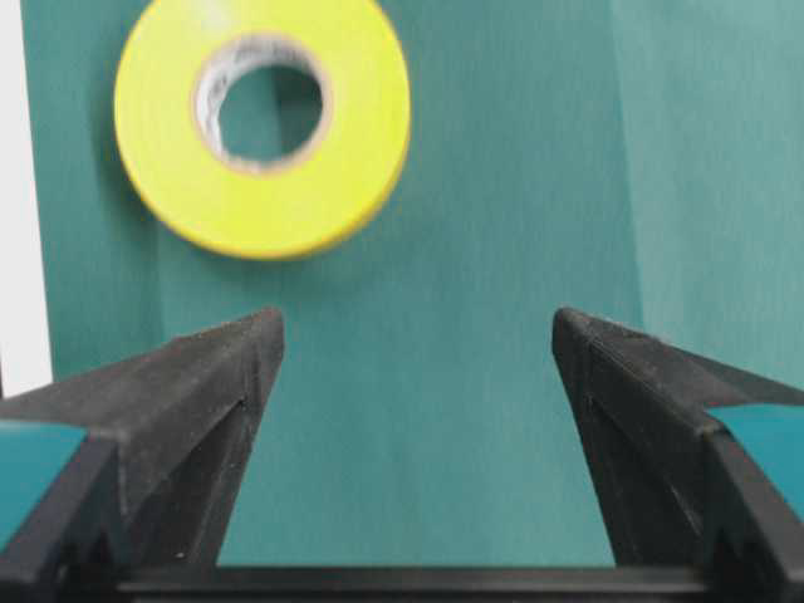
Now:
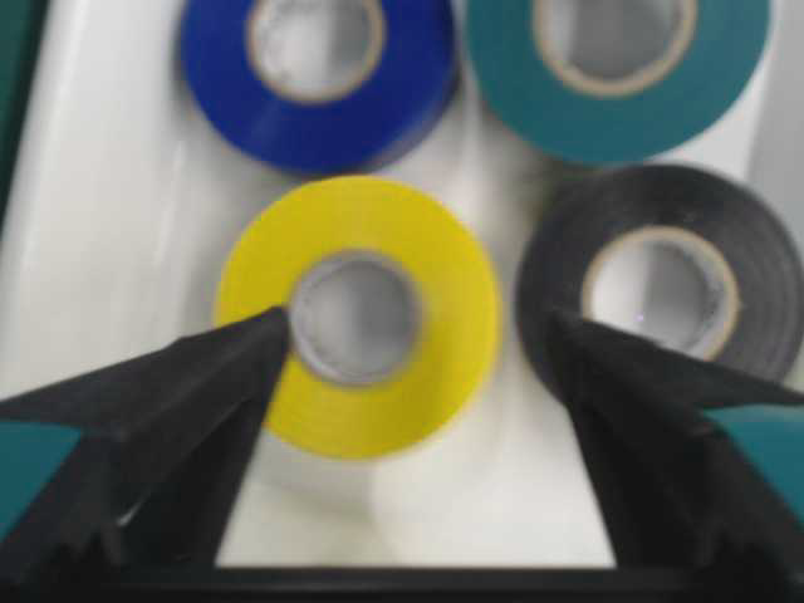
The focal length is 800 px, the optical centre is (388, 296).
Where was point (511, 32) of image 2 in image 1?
out of view
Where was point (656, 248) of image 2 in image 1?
out of view
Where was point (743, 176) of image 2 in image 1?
out of view
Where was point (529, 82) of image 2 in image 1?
out of view
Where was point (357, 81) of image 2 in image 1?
out of view
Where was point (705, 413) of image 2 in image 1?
on the gripper
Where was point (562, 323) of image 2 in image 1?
on the gripper
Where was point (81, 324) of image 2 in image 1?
out of view
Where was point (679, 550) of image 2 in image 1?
on the gripper
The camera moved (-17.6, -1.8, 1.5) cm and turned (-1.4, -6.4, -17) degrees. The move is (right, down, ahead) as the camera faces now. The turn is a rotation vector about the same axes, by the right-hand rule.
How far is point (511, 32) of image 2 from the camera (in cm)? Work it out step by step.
In image 1: out of view, so can't triangulate
Estimated depth ≈ 19.4 cm
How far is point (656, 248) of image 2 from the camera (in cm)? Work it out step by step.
In image 1: out of view, so can't triangulate
Estimated depth ≈ 20.7 cm
